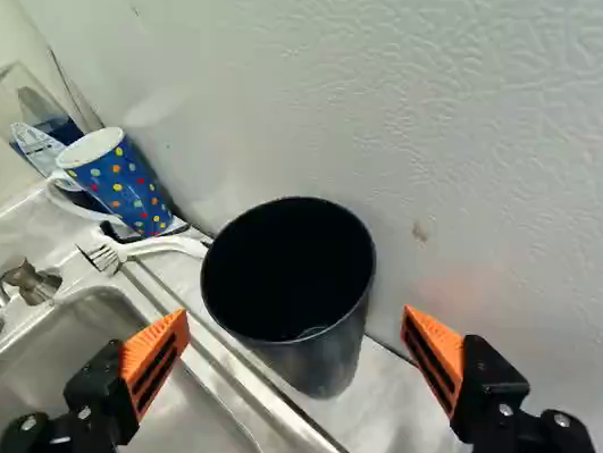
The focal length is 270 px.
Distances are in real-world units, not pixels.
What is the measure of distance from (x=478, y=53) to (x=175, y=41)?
0.169 m

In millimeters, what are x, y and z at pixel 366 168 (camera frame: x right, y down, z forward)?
(31, -28, 136)

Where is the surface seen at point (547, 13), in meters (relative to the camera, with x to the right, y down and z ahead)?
(0.059, -0.051, 0.068)

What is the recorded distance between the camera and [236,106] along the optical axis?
17.2 cm

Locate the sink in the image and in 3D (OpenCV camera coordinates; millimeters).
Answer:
(175, 433), at (-201, 330, 391)

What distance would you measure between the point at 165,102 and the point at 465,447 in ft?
1.217

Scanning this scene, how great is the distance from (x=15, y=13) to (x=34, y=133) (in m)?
0.162

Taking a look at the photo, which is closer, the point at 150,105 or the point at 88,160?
the point at 150,105

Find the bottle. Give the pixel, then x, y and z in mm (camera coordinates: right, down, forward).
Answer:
(10, 101), at (-365, -157, 329)

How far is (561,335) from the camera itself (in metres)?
0.120

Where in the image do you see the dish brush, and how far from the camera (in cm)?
(164,245), 37.6 cm

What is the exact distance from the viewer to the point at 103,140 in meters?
0.354

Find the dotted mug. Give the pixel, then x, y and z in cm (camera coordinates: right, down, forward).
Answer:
[120, 186], at (-23.8, -5.2, 35.1)

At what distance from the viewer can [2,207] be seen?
386mm

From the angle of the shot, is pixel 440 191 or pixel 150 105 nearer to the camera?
pixel 440 191

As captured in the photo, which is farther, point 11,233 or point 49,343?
point 11,233

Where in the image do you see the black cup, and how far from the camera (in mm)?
(327,359), 132 mm

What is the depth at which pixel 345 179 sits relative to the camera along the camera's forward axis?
15.0cm

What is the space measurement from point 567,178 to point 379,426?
0.720 feet

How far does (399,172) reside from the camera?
0.124 m

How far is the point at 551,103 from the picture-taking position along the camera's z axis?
0.255 feet

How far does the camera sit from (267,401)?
0.764 feet
